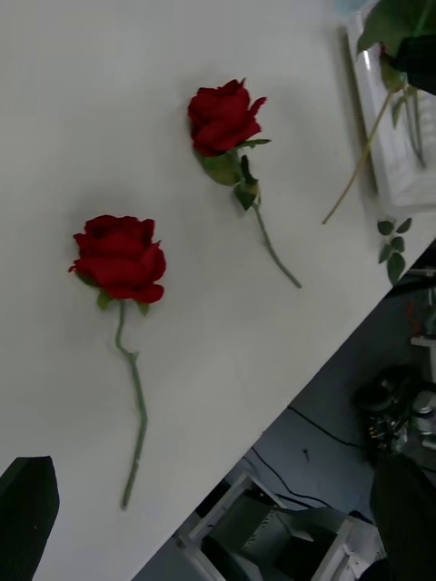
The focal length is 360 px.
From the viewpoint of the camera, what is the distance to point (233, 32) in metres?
0.438

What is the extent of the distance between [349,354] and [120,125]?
6.784ft

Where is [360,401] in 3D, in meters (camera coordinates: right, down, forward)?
(0.878, 0.678, 2.159)

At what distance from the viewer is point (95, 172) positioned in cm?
33.6

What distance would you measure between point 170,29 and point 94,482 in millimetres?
479

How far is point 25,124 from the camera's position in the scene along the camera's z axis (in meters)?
0.295

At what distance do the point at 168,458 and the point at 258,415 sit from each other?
0.499 ft

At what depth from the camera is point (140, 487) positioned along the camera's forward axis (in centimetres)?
38.5

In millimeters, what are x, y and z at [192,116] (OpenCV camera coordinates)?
(-25, -185, 376)

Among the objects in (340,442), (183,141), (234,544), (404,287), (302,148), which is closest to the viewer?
(183,141)

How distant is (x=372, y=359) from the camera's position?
232.1 cm

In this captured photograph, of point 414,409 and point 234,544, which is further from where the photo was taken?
point 414,409

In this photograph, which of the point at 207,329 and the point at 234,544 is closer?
the point at 207,329

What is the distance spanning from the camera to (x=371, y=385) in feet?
7.417

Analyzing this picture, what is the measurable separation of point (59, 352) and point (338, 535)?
1.547 ft

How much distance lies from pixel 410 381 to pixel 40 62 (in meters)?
2.566

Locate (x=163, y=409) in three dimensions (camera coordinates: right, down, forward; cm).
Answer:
(-5.8, 13.4, 40.0)

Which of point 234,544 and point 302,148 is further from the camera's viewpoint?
point 234,544

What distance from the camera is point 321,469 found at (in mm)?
2016

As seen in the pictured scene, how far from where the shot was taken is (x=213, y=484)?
1.501 ft

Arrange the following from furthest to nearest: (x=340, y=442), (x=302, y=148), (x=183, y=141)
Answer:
1. (x=340, y=442)
2. (x=302, y=148)
3. (x=183, y=141)

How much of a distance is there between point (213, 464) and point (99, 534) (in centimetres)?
15.3

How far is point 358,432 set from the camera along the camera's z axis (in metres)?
2.261
